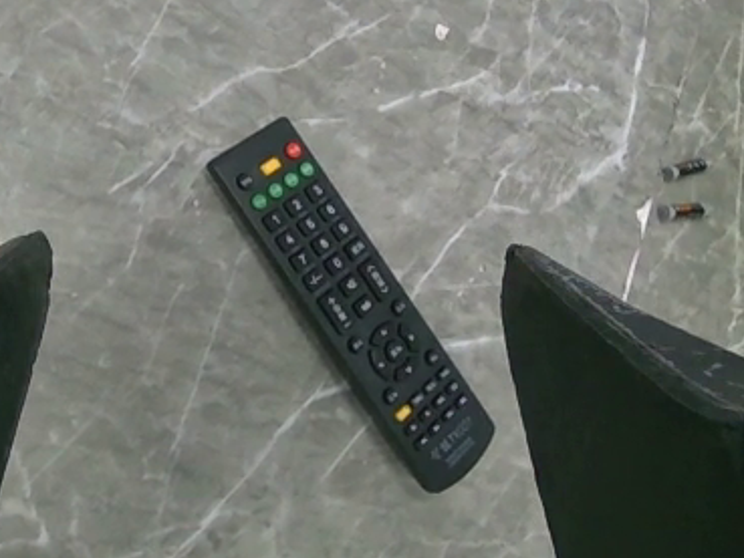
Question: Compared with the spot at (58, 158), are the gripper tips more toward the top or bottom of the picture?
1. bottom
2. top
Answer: 1. bottom

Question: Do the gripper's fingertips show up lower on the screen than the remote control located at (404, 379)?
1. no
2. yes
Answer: 1. no

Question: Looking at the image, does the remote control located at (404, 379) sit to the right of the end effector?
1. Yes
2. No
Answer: 1. Yes

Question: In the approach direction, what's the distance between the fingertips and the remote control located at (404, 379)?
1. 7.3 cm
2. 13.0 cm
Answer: 1. 7.3 cm

